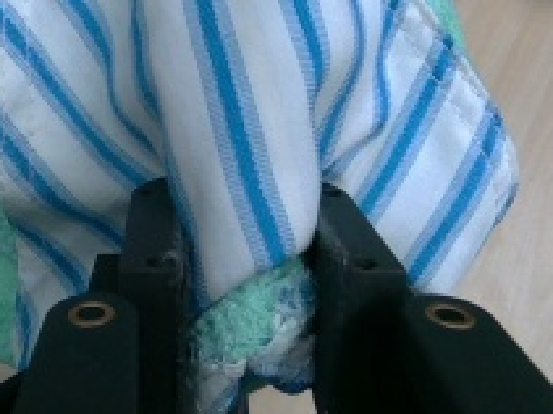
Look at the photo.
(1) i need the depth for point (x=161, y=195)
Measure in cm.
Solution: 9.7 centimetres
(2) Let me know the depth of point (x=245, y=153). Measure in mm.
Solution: 85 millimetres
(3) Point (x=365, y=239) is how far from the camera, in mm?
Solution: 87 millimetres
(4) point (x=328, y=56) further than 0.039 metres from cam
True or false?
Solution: True
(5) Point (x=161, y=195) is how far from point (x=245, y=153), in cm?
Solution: 2.0 centimetres
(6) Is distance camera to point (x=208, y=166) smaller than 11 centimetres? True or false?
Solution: True
